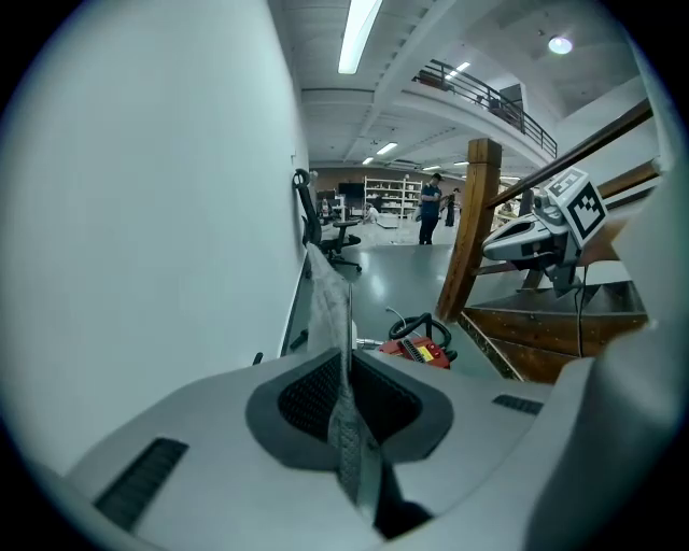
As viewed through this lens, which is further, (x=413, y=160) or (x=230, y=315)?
(x=413, y=160)

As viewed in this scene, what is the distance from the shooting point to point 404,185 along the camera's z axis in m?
4.948

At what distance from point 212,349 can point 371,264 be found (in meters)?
2.058

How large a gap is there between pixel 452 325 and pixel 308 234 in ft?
5.204

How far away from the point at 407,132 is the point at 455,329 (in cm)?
464.6

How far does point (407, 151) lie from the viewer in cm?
429.5

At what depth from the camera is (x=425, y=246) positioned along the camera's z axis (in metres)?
2.995

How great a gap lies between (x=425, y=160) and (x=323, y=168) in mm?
3569

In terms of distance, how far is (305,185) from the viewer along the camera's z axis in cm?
140.5

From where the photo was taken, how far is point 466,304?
1.229 metres

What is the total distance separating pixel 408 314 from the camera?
131.5 cm

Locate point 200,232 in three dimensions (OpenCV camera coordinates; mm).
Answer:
(-369, -100, 329)

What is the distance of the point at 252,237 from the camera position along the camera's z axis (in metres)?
0.643

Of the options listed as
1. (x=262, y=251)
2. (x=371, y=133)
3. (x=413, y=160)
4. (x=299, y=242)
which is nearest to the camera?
(x=262, y=251)

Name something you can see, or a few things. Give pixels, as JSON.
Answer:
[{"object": "vacuum", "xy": [419, 351]}, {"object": "bag", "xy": [342, 424]}]

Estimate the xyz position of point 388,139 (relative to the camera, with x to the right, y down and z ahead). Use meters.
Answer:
(1.217, -3.743, 3.735)

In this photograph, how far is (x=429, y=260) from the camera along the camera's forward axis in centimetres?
236.2

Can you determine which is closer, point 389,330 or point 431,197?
point 389,330
